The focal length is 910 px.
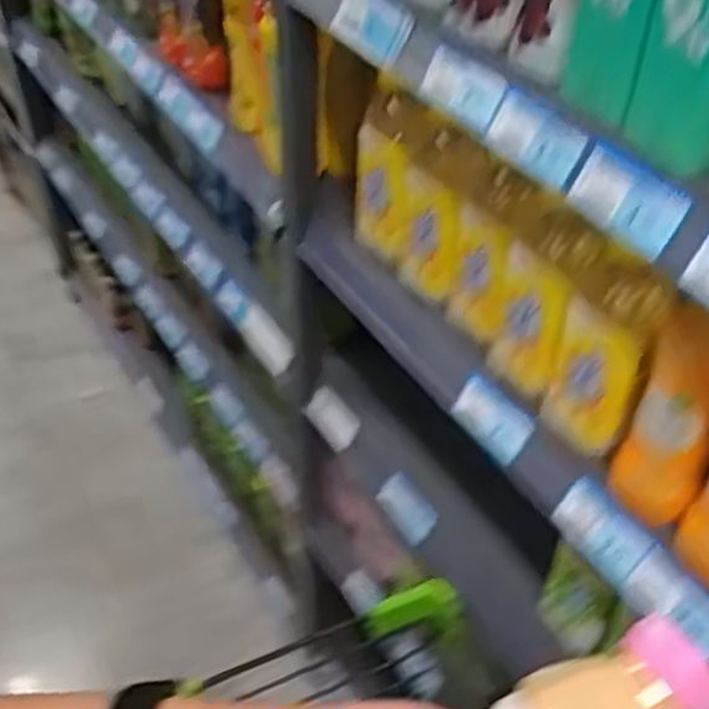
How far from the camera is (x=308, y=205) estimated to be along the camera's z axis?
1062 millimetres

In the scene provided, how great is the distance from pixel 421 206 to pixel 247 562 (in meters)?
1.26

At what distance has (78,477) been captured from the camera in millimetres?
2083

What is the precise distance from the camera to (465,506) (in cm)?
117.2

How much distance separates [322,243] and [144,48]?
47.9 centimetres

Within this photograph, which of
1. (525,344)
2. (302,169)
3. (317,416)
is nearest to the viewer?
(525,344)

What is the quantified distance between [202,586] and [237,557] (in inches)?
5.51

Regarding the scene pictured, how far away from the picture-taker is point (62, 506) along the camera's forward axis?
6.538 feet

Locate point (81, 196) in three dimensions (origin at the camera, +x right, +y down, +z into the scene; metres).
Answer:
(-0.616, -0.361, 2.073)

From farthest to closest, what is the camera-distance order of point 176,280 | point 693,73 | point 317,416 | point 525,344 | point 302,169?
point 176,280, point 317,416, point 302,169, point 525,344, point 693,73

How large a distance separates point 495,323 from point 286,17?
0.34m

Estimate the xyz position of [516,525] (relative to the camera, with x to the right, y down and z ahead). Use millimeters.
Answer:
(199, 209, 1130)

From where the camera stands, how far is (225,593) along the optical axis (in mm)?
1769

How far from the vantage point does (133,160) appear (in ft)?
4.97

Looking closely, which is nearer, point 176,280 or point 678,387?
point 678,387

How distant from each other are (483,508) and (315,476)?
0.896 ft

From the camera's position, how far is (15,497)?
7.083 feet

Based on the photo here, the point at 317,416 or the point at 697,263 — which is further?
the point at 317,416

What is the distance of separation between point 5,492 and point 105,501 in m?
0.34

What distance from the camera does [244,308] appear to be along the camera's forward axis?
1270mm

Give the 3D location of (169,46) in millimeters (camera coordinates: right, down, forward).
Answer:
(-239, -399, 1164)

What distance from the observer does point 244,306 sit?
1.27 metres

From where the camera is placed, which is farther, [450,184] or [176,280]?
[176,280]
